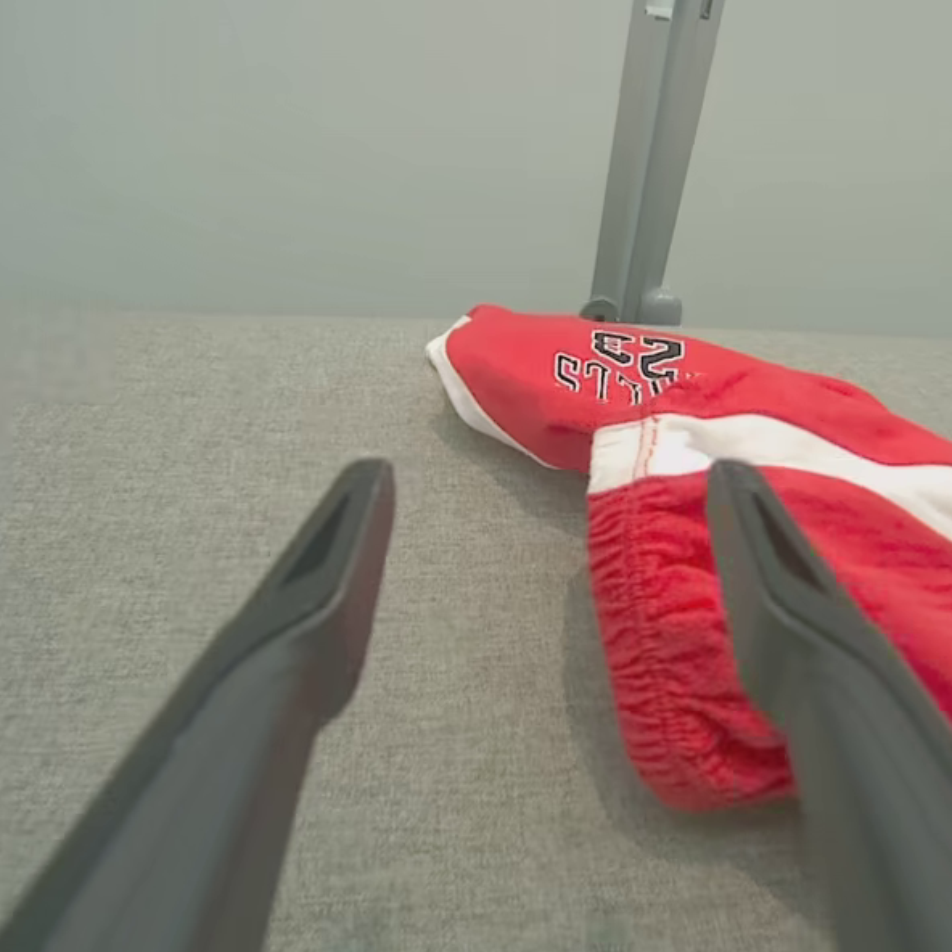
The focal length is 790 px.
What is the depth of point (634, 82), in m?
0.566
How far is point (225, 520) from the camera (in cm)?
23.2
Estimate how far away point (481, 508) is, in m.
0.248
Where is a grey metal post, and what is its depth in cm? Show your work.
Location: (661, 97)
Endpoints: (619, 94), (702, 108)
Span in pixels = sqrt((702 - 619)^2 + (108 - 94)^2) = 84 px
Real span ≈ 6.5 cm
Depth = focal length * real span / span in pixels = 790 * 6.5 / 84 = 61.1 cm
